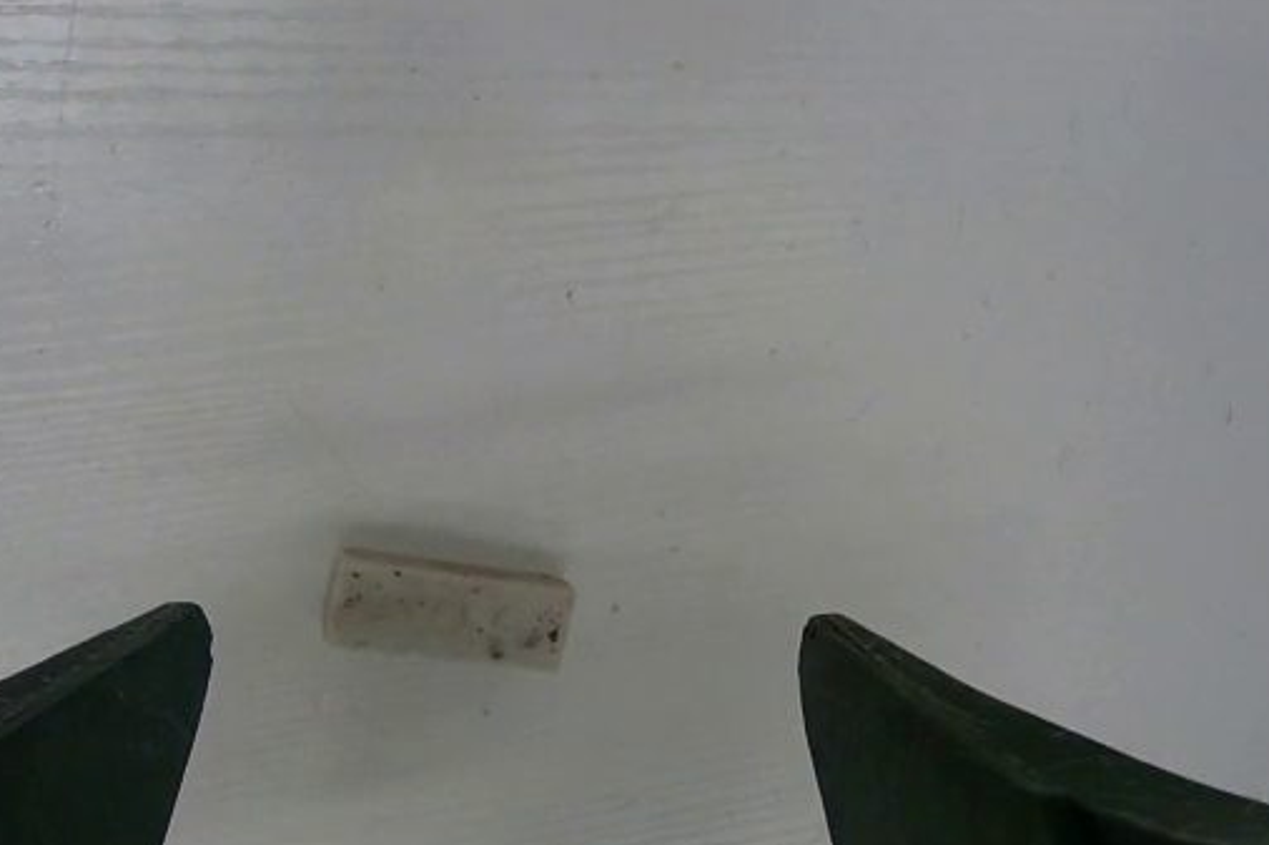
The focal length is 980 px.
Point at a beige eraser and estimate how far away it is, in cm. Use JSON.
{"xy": [389, 603], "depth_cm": 21.1}
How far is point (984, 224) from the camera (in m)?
0.234
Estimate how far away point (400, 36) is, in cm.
19.3
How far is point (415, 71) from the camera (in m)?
0.195
